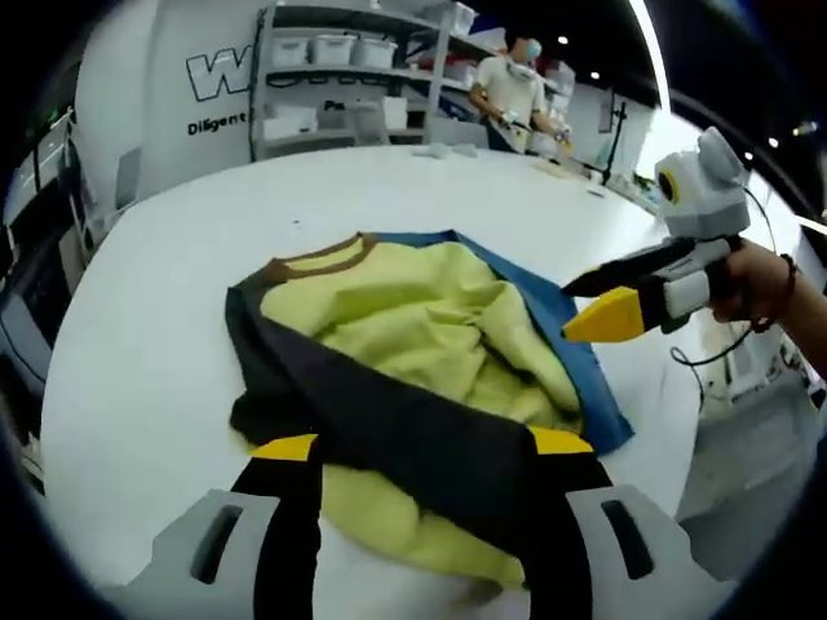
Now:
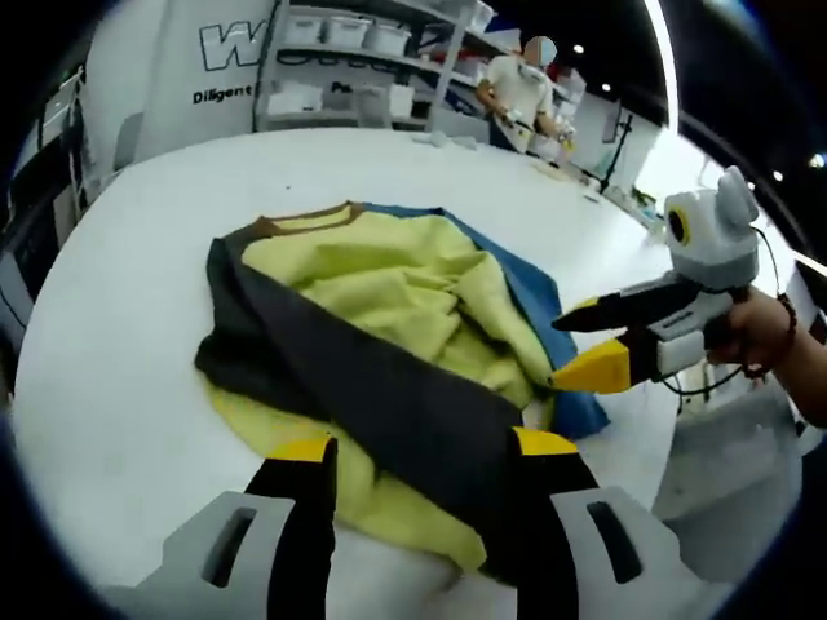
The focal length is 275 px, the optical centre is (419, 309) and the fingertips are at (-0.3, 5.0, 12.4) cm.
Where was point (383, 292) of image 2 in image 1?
[407, 332]
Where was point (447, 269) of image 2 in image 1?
[467, 300]
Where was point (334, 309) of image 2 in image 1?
[360, 356]
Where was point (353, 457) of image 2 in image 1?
[394, 498]
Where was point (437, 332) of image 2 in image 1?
[465, 370]
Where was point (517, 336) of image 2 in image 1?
[541, 364]
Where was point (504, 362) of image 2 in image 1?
[530, 391]
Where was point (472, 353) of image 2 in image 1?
[499, 385]
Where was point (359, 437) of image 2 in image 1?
[398, 478]
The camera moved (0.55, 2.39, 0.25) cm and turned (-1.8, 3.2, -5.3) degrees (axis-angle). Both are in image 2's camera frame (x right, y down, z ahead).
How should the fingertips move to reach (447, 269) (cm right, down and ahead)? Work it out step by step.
Match in image 1: (467, 300)
Lens distortion: small
Without the rotation = (467, 300) rotated by (1.8, -3.2, 5.3) degrees = (452, 295)
Shift in y = 295 - 269 = 26 px
Pixels from centre = 295 - 309 = -14 px
Depth = (focal length · move down - pixels from centre · move ahead) / shift = (275 · 2.39 - (-14) · 0.25) / 26 = (657.25 - (-3.5)) / 26 = 660.75 / 26 = 25.4 cm
Right of the camera = (x - centre x) · depth / focal length = (447 - 419) · 25.4 / 275 = 2.6 cm
Down from the camera = (y - centre y) · depth / focal length = (269 - 309) · 25.4 / 275 = -3.7 cm
From the fingertips = (right, down, depth) - fingertips = (2.6, -3.7, 25.4) - (-0.3, 5.0, 12.4) = (2.9, -8.7, 13.0) cm
Between the fingers? no
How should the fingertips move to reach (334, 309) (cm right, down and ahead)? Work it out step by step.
Match in image 1: (360, 356)
Lens distortion: small
Without the rotation = (360, 356) rotated by (1.8, -3.2, 5.3) degrees = (340, 341)
Shift in y = 341 - 309 = 32 px
Pixels from centre = 341 - 309 = 32 px
Depth = (focal length · move down - pixels from centre · move ahead) / shift = (275 · 2.39 - 32 · 0.25) / 32 = (657.25 - 8) / 32 = 649.25 / 32 = 20.3 cm
Right of the camera ≈ -6.5 cm
Down from the camera ≈ 0.0 cm
From the fingertips = (right, down, depth) - fingertips = (-6.5, 0.0, 20.3) - (-0.3, 5.0, 12.4) = (-6.2, -5.0, 7.9) cm
Between the fingers? no
